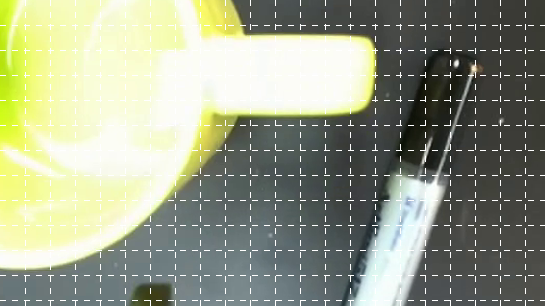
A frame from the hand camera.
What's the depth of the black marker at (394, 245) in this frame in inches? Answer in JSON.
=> {"estimate_in": 9.3}
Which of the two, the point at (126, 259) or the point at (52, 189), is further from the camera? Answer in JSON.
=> {"estimate": "point at (126, 259)"}
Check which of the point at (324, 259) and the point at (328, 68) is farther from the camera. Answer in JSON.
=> {"estimate": "point at (324, 259)"}
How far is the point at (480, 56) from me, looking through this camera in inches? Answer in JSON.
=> {"estimate_in": 9.6}
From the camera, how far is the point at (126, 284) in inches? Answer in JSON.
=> {"estimate_in": 10.3}
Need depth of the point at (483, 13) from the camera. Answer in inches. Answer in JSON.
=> {"estimate_in": 9.6}
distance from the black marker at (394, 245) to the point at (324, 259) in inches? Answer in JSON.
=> {"estimate_in": 1.2}
